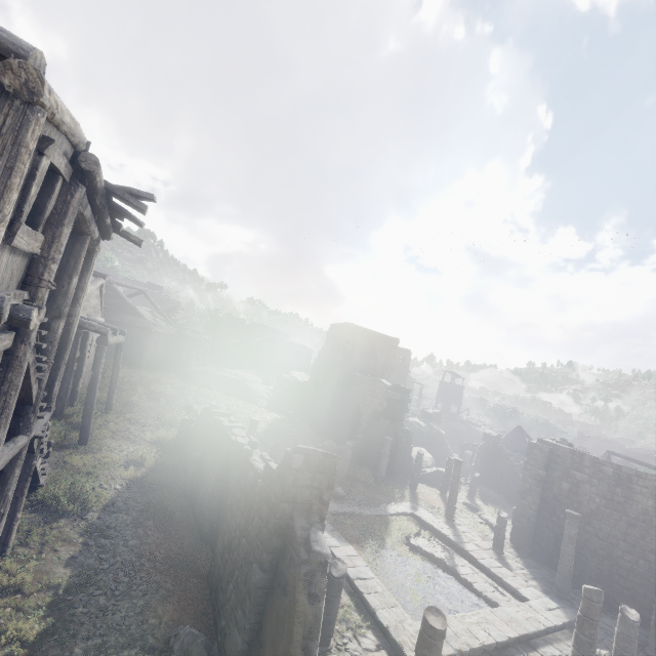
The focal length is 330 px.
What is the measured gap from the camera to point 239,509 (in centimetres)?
969

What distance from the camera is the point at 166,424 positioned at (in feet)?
70.5

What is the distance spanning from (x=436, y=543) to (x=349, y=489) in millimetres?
5756

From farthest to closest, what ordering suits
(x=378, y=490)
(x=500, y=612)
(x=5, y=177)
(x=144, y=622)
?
(x=378, y=490) → (x=500, y=612) → (x=144, y=622) → (x=5, y=177)

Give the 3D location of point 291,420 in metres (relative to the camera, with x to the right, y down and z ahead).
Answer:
(-3.32, 8.47, 29.95)

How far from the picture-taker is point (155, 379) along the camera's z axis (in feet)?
89.0

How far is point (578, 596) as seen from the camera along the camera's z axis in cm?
1658

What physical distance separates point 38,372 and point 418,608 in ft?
48.8

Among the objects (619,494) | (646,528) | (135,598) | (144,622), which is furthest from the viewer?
(619,494)

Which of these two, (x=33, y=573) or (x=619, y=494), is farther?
(x=619, y=494)

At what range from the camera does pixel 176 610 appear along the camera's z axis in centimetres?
897

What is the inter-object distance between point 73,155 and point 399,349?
44704 mm

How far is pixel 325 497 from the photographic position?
770cm

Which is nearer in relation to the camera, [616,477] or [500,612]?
[500,612]

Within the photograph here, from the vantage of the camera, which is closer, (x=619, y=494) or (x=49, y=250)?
(x=49, y=250)

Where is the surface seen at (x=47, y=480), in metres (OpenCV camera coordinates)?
(-10.65, 5.78, 12.46)

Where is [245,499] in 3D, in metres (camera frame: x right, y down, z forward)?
(-2.39, 4.97, 9.50)

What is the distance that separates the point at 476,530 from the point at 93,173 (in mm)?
25963

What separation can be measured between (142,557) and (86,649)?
10.7ft

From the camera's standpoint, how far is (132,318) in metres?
29.4

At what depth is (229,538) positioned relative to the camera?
9.79 metres

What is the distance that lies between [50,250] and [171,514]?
38.0 ft

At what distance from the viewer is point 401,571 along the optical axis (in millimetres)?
14891
